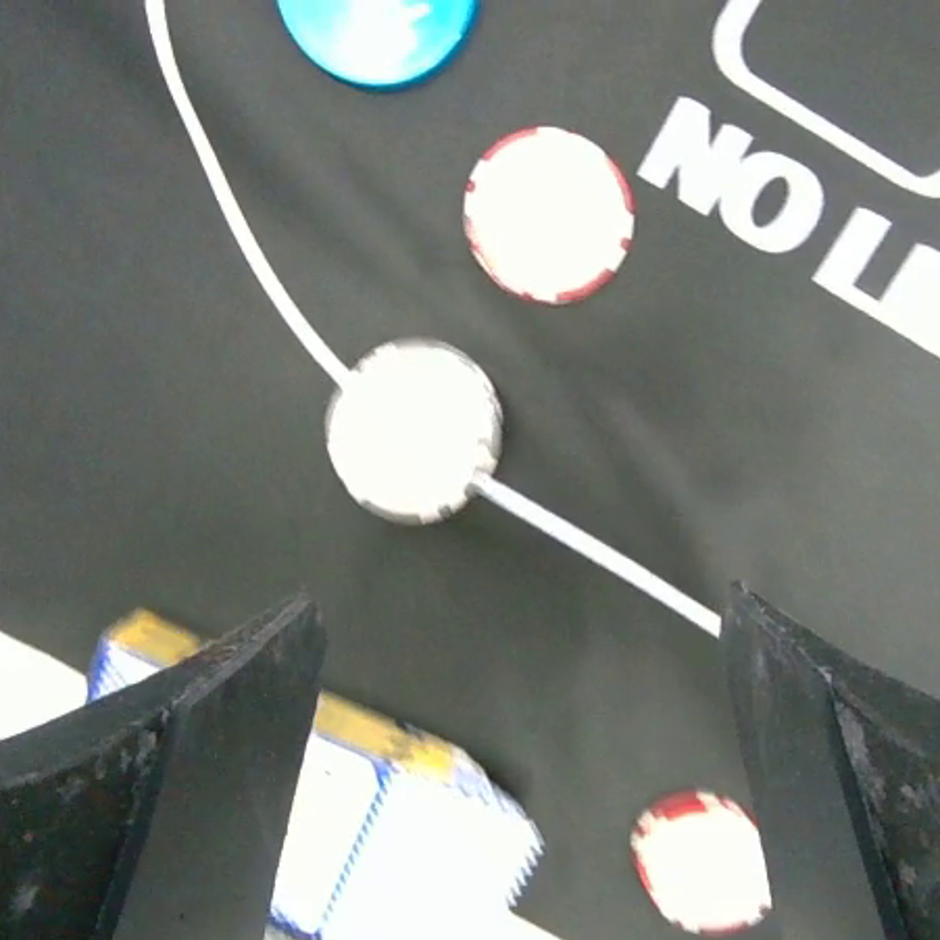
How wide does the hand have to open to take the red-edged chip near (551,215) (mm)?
43mm.
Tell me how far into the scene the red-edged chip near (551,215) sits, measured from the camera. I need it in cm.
20.3cm.
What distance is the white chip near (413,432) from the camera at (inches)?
8.1in.
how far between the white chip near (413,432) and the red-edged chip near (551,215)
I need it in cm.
6.4cm.
